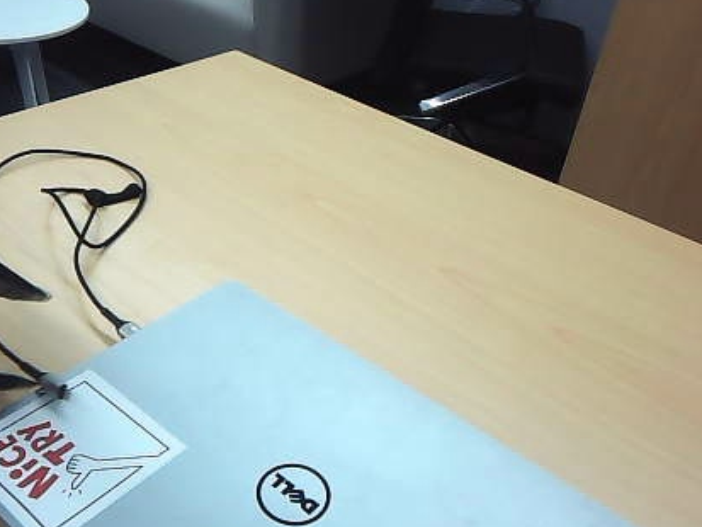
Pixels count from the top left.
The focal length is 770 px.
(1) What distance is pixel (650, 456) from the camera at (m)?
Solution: Close to 0.50 metres.
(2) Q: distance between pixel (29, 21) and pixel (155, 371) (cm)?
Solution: 179 centimetres
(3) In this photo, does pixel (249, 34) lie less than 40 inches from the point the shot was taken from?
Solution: No
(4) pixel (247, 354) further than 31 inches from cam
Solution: No
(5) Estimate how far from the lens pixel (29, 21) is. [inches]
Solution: It's 77 inches away.
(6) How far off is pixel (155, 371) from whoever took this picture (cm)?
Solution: Roughly 48 centimetres from the viewpoint.
